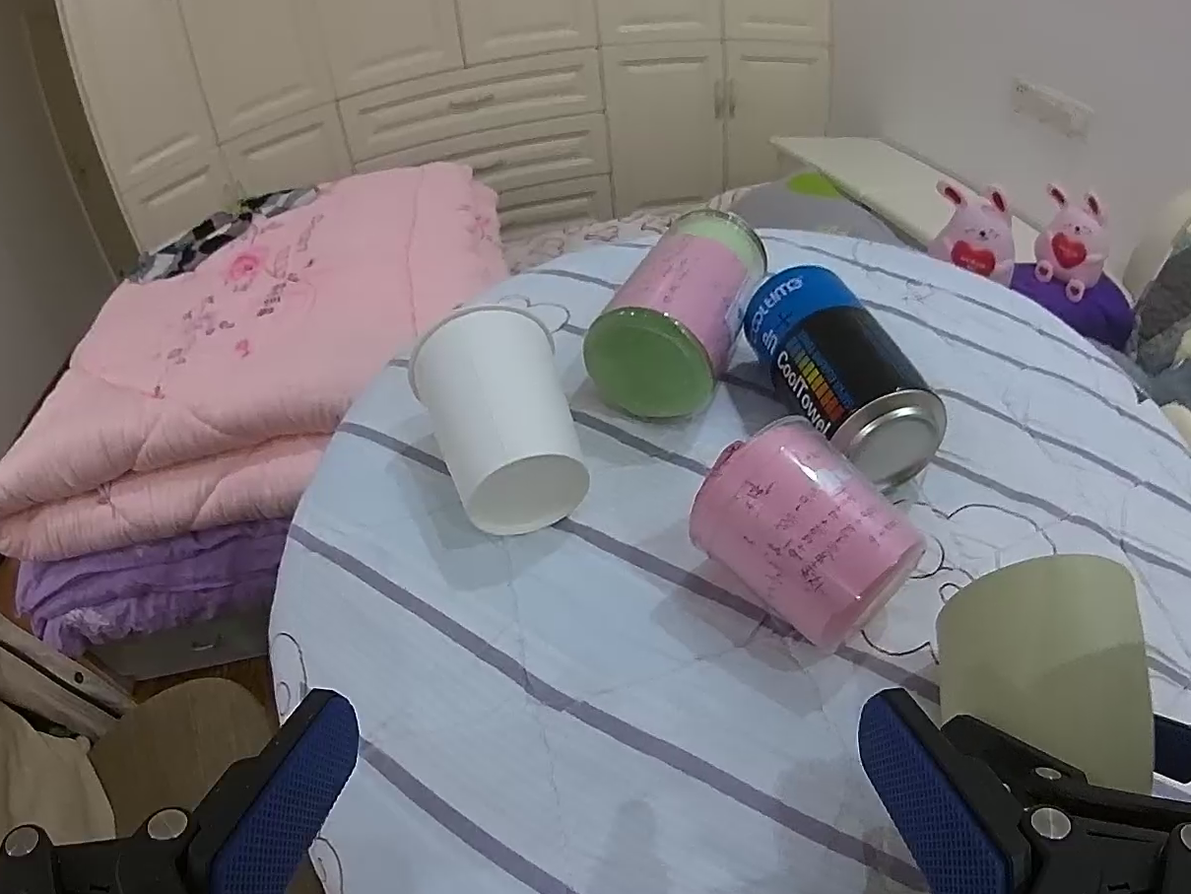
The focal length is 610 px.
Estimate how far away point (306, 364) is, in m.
0.679
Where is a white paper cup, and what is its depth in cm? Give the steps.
Pixel: (483, 371)
Edges: (436, 436), (567, 401)
Size in the image = √((567 - 436)² + (436 - 401)²) = 136 px
Physical size ≈ 5.7 cm
Depth = focal length × physical size / size in the image = 610 × 5.7 / 136 = 25.6 cm
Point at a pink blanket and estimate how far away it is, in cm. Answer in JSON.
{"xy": [199, 402], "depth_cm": 64.5}
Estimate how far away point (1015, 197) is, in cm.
105.3
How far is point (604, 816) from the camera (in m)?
0.180
